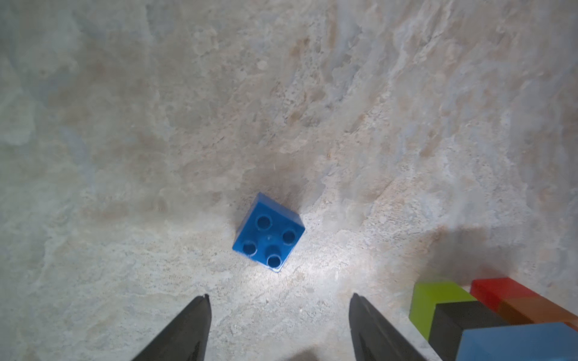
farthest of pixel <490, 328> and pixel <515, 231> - pixel <515, 231>
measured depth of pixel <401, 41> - 0.108m
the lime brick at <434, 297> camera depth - 0.137m
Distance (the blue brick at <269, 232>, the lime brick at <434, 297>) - 0.123m
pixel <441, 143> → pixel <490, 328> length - 0.104m
